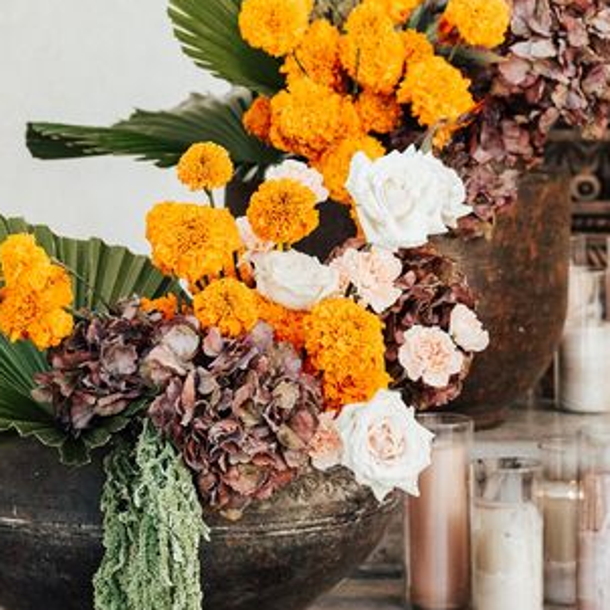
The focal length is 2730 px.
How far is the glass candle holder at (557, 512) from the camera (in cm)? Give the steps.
Opposite edges: (559, 437), (559, 605)
Physical size ≈ 13.2 cm
Size in the image = 605 - 437 = 168 px
Depth = focal length * physical size / size in the image = 2730 * 13.2 / 168 = 214.5 cm
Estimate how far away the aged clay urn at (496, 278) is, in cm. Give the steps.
Opposite edges: (301, 245), (571, 245)
Physical size ≈ 22.3 cm
Size in the image = 571 - 301 = 270 px
Depth = focal length * physical size / size in the image = 2730 * 22.3 / 270 = 225.5 cm
